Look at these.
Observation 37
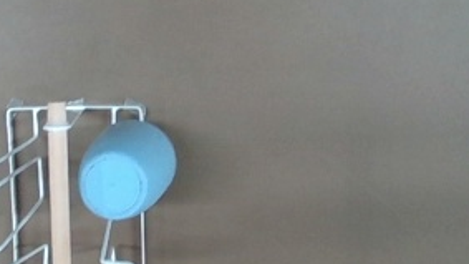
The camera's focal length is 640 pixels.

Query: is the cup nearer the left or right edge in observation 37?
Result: left
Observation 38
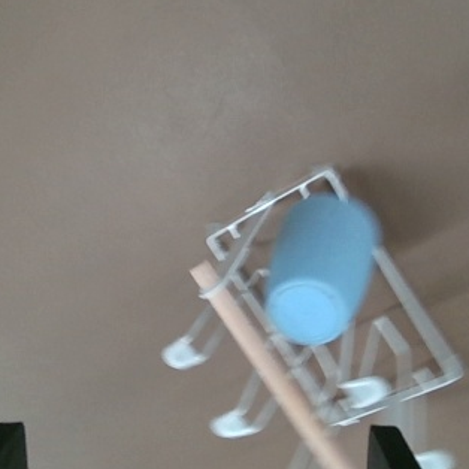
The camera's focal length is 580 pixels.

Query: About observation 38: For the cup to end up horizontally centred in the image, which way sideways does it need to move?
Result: left
